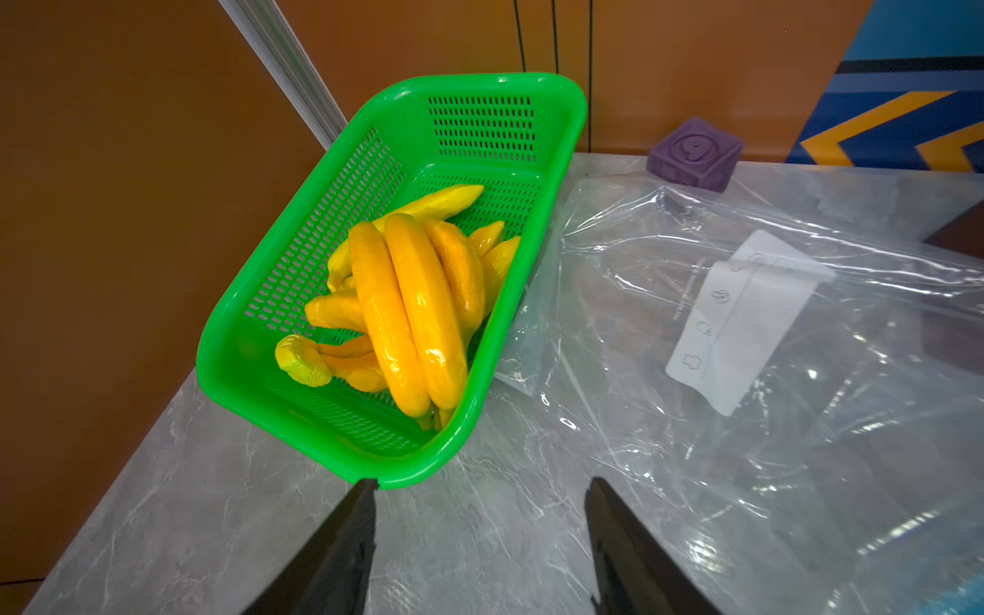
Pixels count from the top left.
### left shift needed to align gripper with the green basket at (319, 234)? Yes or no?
Yes

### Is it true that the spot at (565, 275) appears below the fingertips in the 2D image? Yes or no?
No

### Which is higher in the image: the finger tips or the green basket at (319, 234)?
The green basket at (319, 234)

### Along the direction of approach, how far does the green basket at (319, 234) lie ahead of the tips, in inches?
Approx. 12.2 inches

